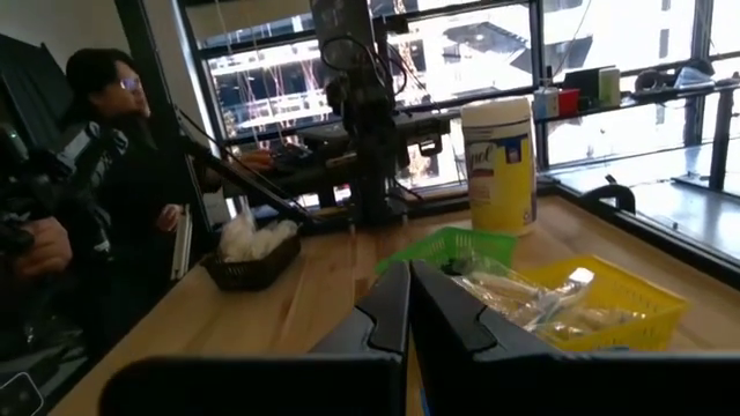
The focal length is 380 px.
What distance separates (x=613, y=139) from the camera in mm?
3376

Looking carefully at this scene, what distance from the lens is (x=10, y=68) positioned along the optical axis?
6.819ft

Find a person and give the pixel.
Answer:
[148,162]

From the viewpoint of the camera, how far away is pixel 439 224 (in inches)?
27.97

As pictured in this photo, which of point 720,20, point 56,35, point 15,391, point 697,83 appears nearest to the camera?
point 15,391

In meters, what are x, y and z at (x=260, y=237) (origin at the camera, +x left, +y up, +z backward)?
(0.187, -0.047, -0.602)

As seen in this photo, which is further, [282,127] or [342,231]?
[282,127]

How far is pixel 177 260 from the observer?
689mm

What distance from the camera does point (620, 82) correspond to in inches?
85.98

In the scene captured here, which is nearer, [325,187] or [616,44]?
[325,187]

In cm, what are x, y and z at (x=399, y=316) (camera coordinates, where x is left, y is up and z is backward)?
(-0.4, -2.0, -7.0)

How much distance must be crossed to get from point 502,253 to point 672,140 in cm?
391.4

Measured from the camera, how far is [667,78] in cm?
236.4

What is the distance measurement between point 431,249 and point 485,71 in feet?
10.947

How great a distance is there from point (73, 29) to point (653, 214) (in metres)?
4.283

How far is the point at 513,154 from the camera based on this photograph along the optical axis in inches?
21.72

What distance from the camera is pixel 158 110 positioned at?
26.80 inches

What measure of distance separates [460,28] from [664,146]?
84.58 inches
